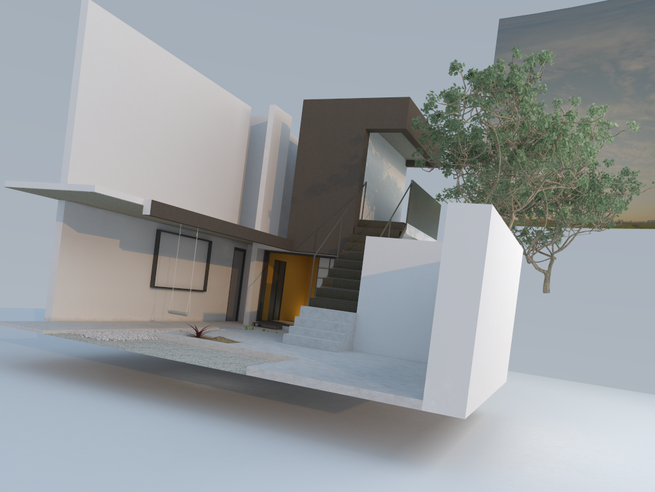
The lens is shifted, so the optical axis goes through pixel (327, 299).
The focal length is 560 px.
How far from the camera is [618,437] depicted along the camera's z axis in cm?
955

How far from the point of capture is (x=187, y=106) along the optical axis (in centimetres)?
1285

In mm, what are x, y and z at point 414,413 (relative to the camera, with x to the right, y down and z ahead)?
(1445, 1898, 9413)

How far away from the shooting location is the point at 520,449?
782 centimetres

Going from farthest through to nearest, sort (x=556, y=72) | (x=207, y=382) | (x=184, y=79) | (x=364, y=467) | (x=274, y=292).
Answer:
1. (x=556, y=72)
2. (x=274, y=292)
3. (x=184, y=79)
4. (x=207, y=382)
5. (x=364, y=467)

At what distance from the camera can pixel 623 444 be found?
8981mm

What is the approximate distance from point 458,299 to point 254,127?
448 inches

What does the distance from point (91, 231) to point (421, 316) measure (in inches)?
254

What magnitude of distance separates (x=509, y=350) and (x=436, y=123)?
522 centimetres

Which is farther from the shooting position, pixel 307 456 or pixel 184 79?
pixel 184 79

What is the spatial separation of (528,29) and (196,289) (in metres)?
18.9

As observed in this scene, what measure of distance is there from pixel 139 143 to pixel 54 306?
379 centimetres

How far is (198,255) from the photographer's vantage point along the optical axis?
1384 centimetres

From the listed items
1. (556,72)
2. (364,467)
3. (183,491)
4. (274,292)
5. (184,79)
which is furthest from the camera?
(556,72)

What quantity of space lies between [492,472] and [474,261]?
8.06 feet

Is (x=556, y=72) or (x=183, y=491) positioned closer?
(x=183, y=491)

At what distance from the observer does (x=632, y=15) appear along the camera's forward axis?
69.9 feet

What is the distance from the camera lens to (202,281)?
14.1m

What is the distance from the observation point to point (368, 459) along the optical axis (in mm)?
6458

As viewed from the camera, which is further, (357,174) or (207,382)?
(357,174)

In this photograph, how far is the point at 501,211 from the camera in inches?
727

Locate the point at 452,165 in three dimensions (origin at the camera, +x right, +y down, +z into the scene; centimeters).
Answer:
(277, -296, 1251)

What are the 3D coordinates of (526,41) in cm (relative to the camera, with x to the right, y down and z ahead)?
(833, -1078, 2369)
